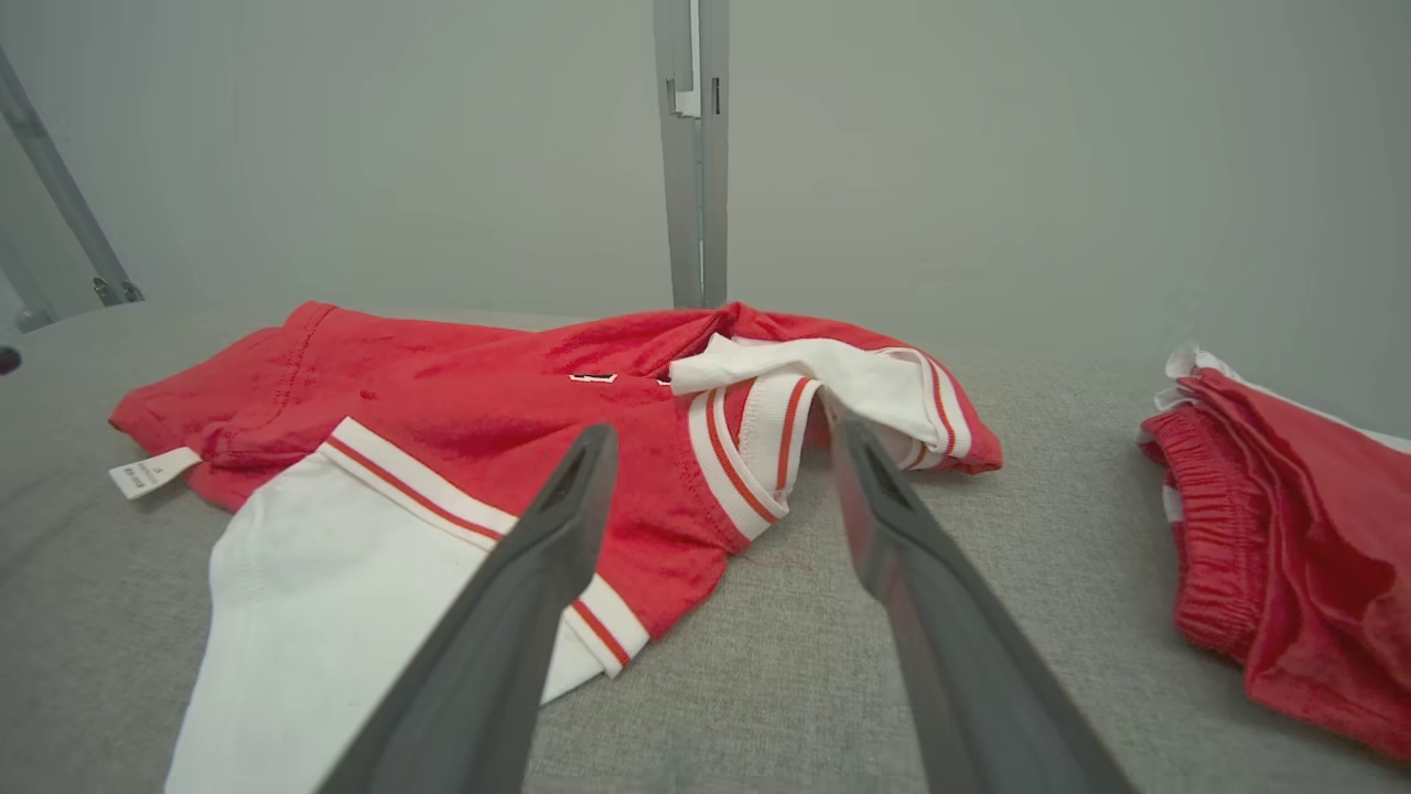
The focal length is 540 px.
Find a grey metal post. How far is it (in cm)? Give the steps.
Position in the image: (686, 158)
Edge pixels: (663, 154), (728, 154)
Size in the image = 728 - 663 = 65 px
Real size ≈ 7.4 cm
Depth = focal length * real size / size in the image = 540 * 7.4 / 65 = 61.5 cm
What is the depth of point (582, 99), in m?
0.604
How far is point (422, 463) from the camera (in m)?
0.227
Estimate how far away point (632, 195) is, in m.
0.654
